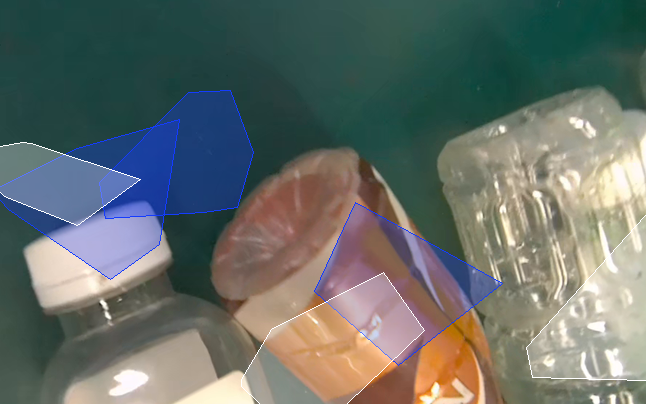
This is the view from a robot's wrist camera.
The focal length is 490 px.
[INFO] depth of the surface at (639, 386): 192 mm.
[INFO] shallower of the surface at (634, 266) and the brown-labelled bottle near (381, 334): The brown-labelled bottle near (381, 334).
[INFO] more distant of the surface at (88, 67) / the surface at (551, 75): The surface at (551, 75).
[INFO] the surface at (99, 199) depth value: 155 mm.
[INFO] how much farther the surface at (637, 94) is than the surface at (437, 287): 135 mm.
